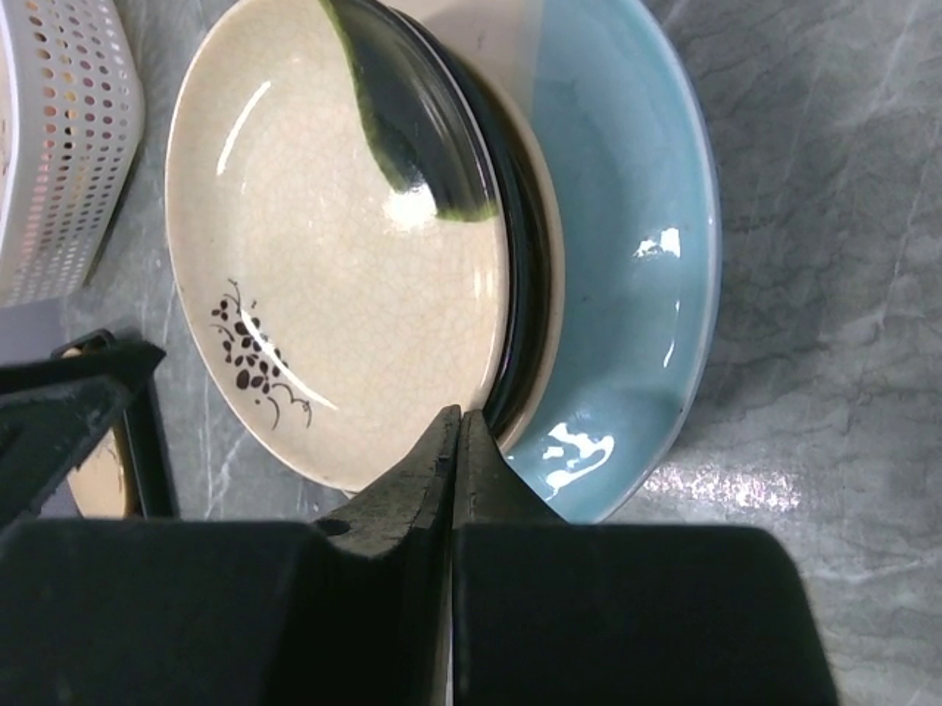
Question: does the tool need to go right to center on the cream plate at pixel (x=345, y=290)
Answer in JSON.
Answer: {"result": false}

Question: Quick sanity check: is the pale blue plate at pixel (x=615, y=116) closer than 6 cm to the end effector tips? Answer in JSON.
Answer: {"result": false}

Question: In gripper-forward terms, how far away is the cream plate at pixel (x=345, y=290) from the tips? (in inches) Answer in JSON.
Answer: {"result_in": 2.2}

